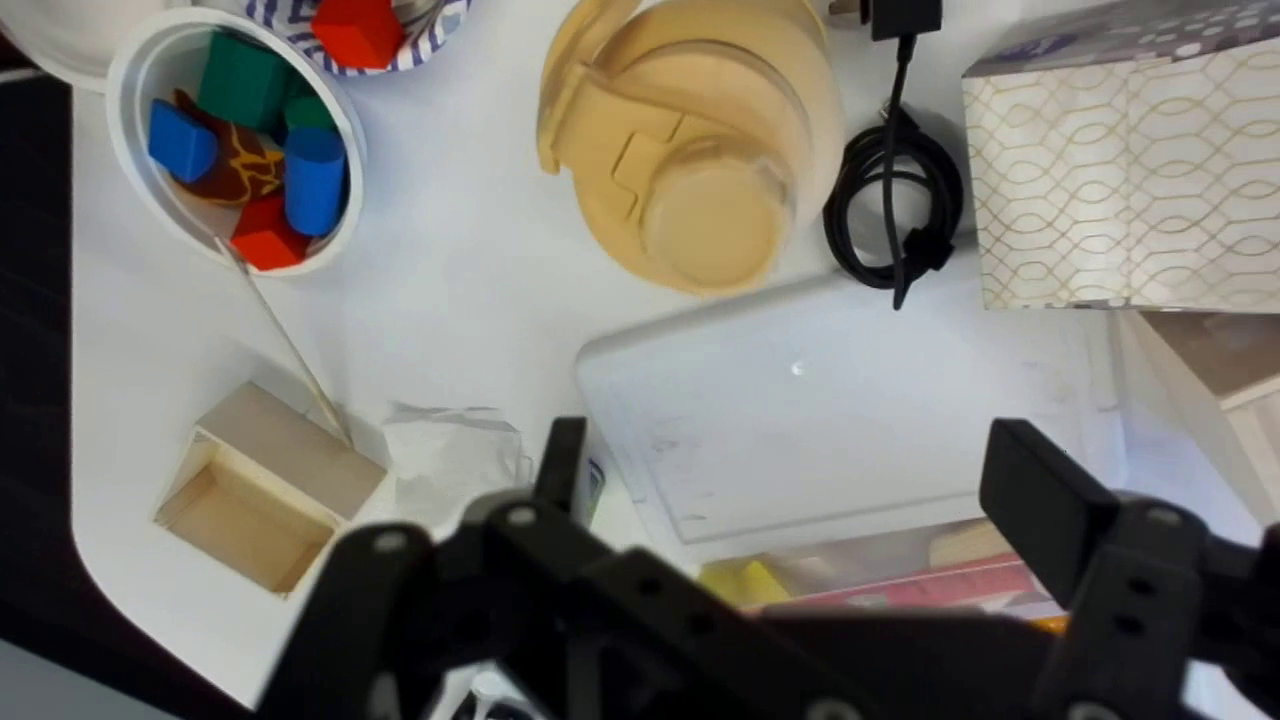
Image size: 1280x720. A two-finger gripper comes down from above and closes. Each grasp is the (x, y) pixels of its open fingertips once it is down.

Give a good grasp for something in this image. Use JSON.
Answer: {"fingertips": [[176, 430], [229, 469]]}

